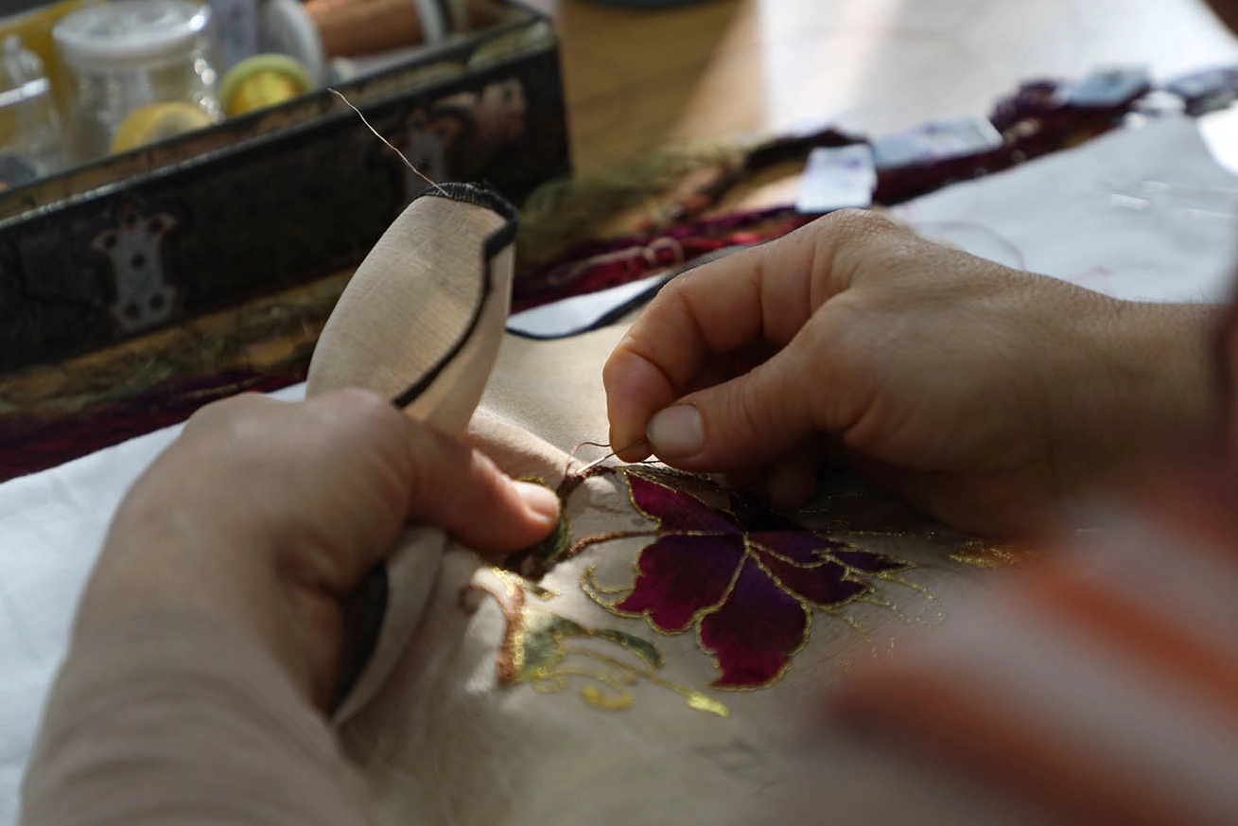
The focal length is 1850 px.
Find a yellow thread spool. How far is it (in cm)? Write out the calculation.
Position in the image: (263, 83)
Edge pixels: (219, 96), (307, 72)
Size in the image = √((307 − 219)² + (96 − 72)²) = 91 px
Physical size ≈ 3.3 cm
Depth = focal length × physical size ÷ size in the image = 1850 × 3.3 ÷ 91 = 67.1 cm
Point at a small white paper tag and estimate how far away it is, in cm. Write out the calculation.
Position in the image: (936, 143)
Edge pixels: (873, 153), (1001, 132)
Size in the image = √((1001 − 873)² + (153 − 132)²) = 130 px
Physical size ≈ 4.7 cm
Depth = focal length × physical size ÷ size in the image = 1850 × 4.7 ÷ 130 = 66.9 cm
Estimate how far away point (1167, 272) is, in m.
0.58
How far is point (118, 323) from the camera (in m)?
0.59
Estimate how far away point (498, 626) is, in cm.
37.3
